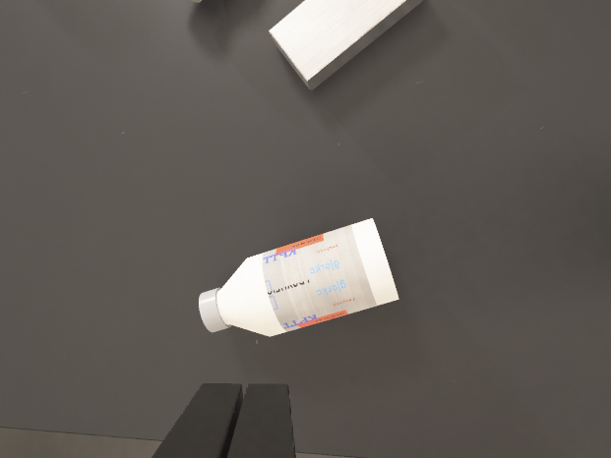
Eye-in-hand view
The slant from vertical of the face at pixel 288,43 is 90°.
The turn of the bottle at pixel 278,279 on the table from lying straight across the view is 18°.
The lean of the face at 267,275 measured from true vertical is 59°.
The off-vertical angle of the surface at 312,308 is 60°.
